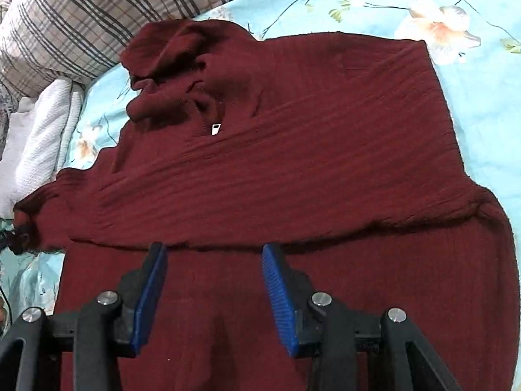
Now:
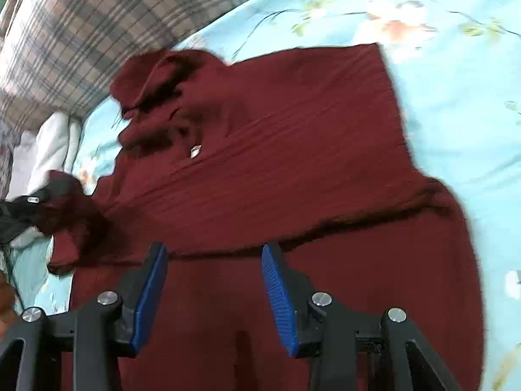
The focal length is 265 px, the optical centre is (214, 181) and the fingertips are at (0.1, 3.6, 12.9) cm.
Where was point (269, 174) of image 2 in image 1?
[303, 163]
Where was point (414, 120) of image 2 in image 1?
[459, 125]
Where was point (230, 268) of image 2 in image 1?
[248, 262]
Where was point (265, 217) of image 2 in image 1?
[297, 211]
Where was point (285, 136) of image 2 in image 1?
[321, 123]
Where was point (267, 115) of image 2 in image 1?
[301, 99]
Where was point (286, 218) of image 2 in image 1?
[322, 214]
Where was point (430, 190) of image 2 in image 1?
[480, 199]
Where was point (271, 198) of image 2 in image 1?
[305, 190]
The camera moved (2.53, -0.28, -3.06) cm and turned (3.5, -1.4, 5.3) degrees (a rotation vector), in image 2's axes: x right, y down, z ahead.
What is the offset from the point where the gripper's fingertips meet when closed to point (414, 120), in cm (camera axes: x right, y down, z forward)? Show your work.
In image 1: (459, 125)
Lens distortion: too large to triangulate
Depth ≈ 15.6 cm
Right of the camera ≈ 15.4 cm
Down from the camera ≈ -4.6 cm
From the fingertips = (right, down, depth) - fingertips = (15.4, -4.6, 15.6) - (0.1, 3.6, 12.9) = (15.3, -8.2, 2.7) cm
Is that point where the fingertips would close? no
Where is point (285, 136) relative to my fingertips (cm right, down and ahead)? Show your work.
In image 1: (321, 123)
Lens distortion: too large to triangulate
Depth ≈ 22.9 cm
Right of the camera ≈ 6.3 cm
Down from the camera ≈ -4.0 cm
From the fingertips = (right, down, depth) - fingertips = (6.3, -4.0, 22.9) - (0.1, 3.6, 12.9) = (6.2, -7.6, 10.0) cm
Is that point where the fingertips would close? no
